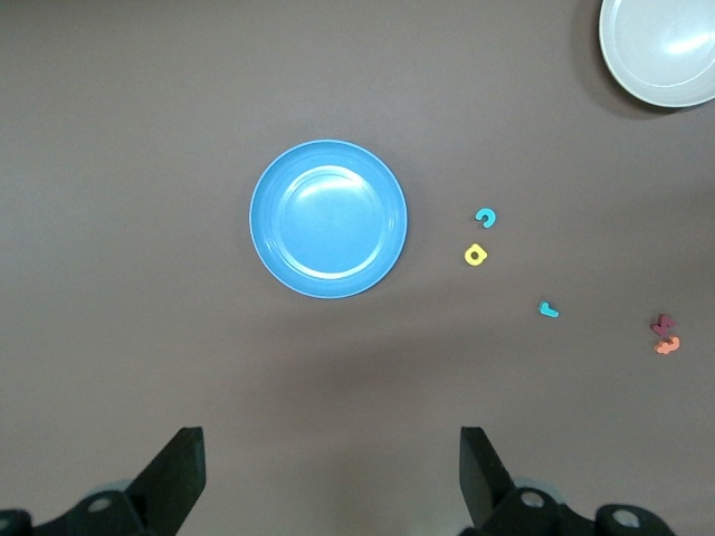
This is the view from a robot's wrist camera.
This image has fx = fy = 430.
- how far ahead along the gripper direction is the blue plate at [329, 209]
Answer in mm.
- Estimated 405mm.
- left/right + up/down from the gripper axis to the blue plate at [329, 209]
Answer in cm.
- The alignment correction needed for the blue plate at [329, 209] in the end effector's frame is 3.2cm to the left and 10.9cm up.
